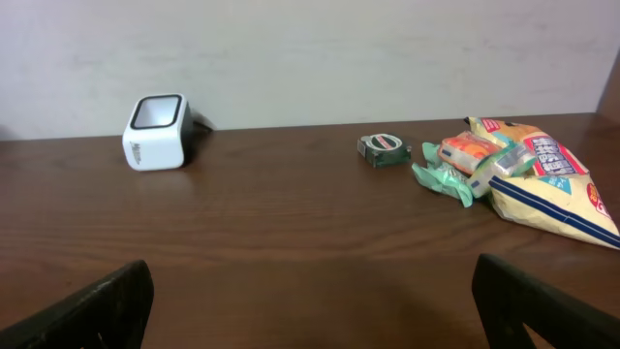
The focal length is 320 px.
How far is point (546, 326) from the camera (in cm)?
6.7
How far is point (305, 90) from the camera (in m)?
0.573
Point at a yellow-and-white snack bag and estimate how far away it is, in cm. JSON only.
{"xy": [542, 184], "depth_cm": 33.7}
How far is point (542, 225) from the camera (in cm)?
33.9
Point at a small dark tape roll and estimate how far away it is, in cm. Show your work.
Pixel: (385, 148)
Opposite edges: (360, 153), (409, 146)
Size in the image = √((409 − 360)² + (153 − 146)²) = 49 px
True size ≈ 7.6 cm
Depth = focal length × true size ÷ size in the image = 320 × 7.6 ÷ 49 = 49.6 cm
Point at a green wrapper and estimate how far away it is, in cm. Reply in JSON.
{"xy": [441, 181], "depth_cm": 40.5}
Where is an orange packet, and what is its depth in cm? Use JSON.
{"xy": [468, 150], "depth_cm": 39.8}
